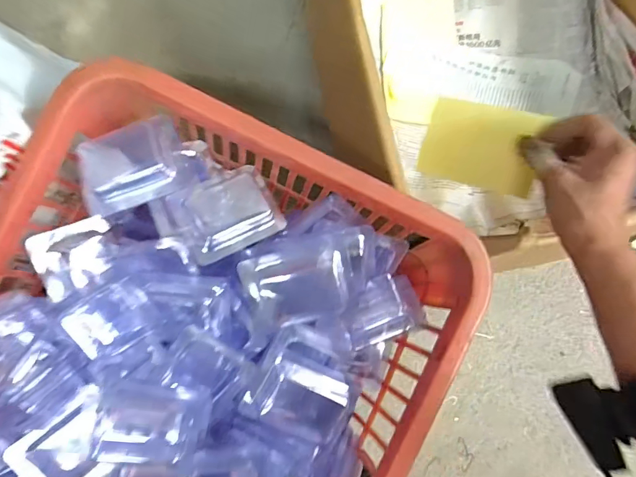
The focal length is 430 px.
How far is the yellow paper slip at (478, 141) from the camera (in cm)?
42.5
